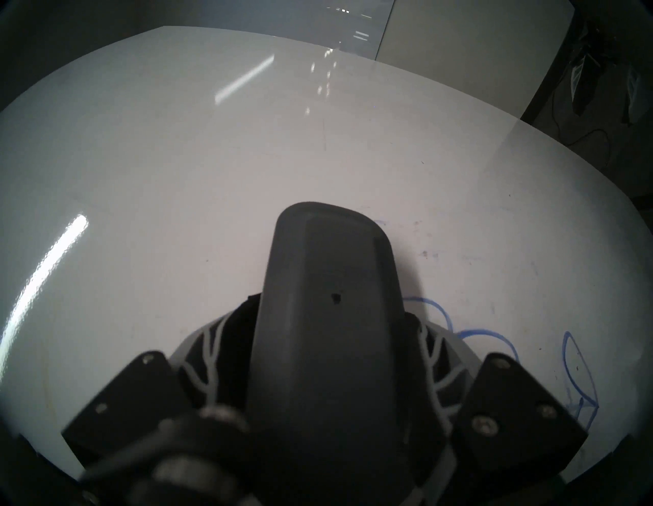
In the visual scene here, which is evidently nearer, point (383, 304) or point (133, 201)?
point (383, 304)

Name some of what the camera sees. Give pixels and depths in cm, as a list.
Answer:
- dark grey eraser [328, 283]: 8.9 cm

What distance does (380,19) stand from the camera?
4.250 ft

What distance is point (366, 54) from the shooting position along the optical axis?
1472 mm

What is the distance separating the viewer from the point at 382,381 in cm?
7.5

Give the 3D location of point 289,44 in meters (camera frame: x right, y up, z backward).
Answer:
(-0.074, 0.432, -0.462)

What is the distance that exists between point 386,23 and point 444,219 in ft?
5.916

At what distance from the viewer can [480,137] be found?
0.340 metres

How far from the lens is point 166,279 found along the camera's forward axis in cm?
10.9

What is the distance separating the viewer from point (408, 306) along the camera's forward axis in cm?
12.9

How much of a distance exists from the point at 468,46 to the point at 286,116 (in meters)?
1.824

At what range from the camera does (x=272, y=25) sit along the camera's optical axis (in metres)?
1.405

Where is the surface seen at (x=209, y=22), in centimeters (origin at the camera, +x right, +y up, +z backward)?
(-80.8, 159.2, -140.2)

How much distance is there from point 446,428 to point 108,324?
0.126 meters

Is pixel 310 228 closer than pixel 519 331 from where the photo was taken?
Yes

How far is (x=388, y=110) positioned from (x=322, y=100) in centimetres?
9.2

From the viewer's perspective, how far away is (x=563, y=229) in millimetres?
234

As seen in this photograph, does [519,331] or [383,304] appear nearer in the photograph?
[383,304]
